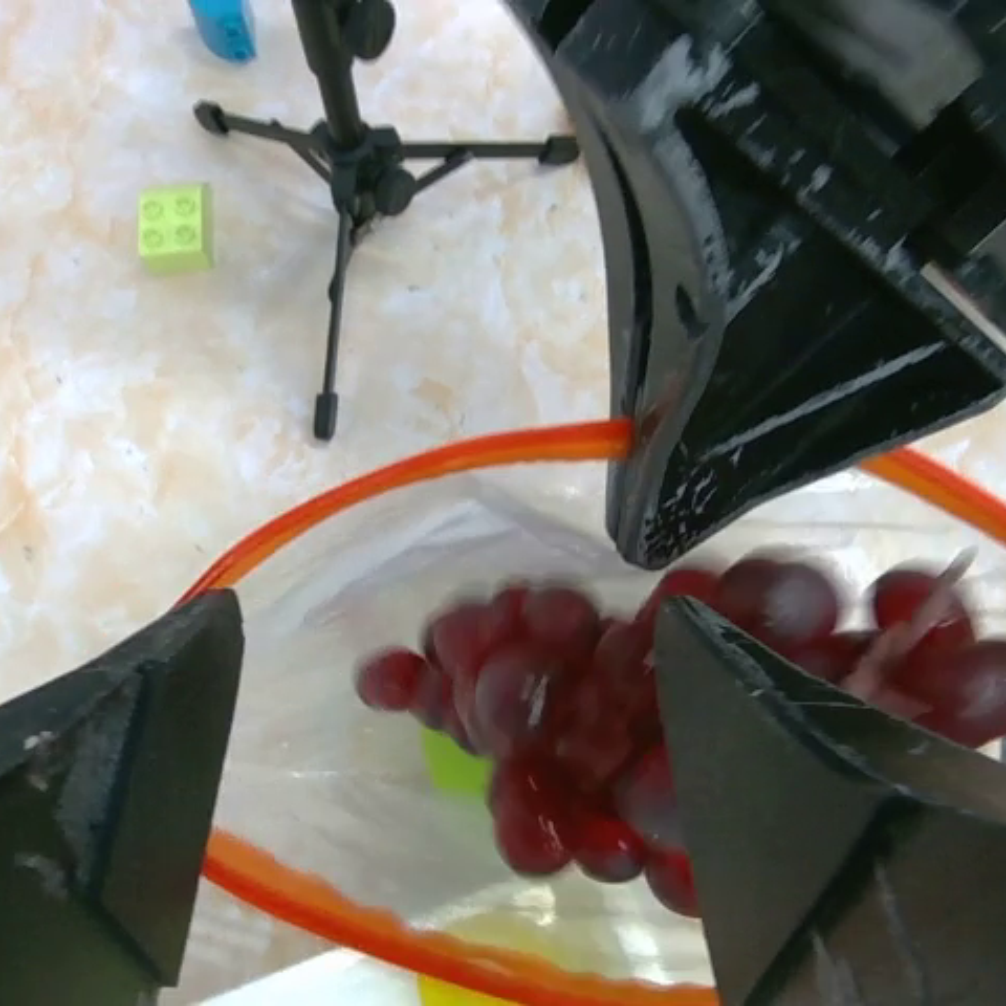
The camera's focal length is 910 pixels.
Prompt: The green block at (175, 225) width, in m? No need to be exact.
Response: 0.04 m

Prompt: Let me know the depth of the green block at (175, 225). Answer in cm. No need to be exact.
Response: 44 cm

